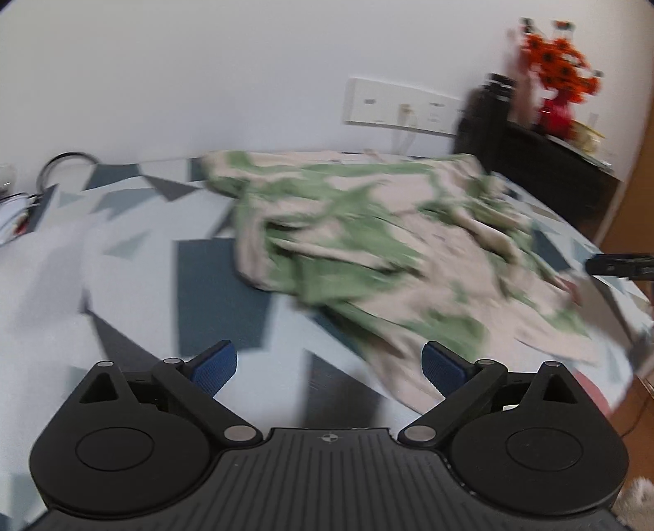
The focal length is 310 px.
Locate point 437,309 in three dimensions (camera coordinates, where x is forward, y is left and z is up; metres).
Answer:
(0.244, -0.093, -0.037)

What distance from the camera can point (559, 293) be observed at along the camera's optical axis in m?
0.28

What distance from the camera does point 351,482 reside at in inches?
1.76

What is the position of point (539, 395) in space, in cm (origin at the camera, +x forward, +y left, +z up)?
(6.3, -5.7, -3.5)

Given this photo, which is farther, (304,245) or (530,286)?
(530,286)

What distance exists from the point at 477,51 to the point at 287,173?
581 millimetres

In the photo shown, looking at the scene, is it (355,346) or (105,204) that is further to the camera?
(105,204)

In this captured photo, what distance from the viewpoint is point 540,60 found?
49.3 cm

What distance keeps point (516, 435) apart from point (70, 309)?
0.29m

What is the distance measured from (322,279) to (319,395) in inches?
3.53

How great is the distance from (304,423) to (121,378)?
11.3cm

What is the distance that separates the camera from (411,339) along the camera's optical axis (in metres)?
0.21

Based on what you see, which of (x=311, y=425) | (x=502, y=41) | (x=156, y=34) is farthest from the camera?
(x=502, y=41)

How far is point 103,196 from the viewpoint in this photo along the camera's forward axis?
0.35m

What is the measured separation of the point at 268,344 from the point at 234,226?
6.35 inches

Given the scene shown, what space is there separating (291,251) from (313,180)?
168 mm

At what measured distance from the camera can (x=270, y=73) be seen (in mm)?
450

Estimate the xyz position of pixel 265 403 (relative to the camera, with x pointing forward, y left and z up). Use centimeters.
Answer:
(16.7, 3.7, -8.2)

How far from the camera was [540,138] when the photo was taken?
561 mm

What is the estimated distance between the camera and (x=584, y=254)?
15.97 inches

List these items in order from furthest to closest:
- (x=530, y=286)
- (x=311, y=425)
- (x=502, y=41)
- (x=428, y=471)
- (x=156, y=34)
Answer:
(x=502, y=41)
(x=156, y=34)
(x=530, y=286)
(x=311, y=425)
(x=428, y=471)

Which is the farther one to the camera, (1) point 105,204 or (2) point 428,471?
(1) point 105,204

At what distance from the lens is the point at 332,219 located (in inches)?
11.51
